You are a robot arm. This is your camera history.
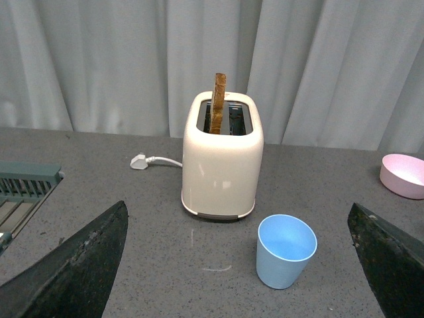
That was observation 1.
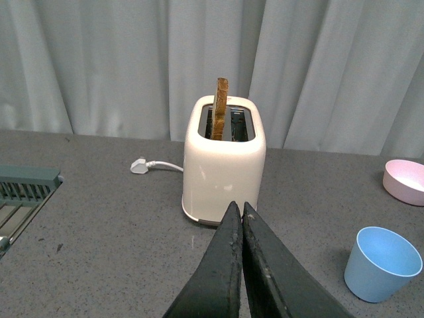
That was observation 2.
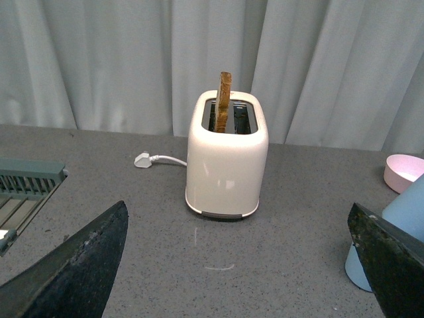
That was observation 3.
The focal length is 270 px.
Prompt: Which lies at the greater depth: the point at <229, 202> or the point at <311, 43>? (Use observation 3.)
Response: The point at <311, 43>.

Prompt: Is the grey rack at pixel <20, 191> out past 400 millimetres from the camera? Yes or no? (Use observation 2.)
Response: Yes.

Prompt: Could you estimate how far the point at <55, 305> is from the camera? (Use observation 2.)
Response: About 341 millimetres.

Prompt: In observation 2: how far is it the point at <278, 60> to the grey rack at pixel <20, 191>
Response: About 643 millimetres.

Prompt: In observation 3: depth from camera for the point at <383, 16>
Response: About 541 millimetres.

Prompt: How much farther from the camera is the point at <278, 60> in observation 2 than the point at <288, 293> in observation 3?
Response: 226 millimetres.

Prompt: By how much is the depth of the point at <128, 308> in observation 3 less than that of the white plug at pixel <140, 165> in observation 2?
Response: 241 millimetres.

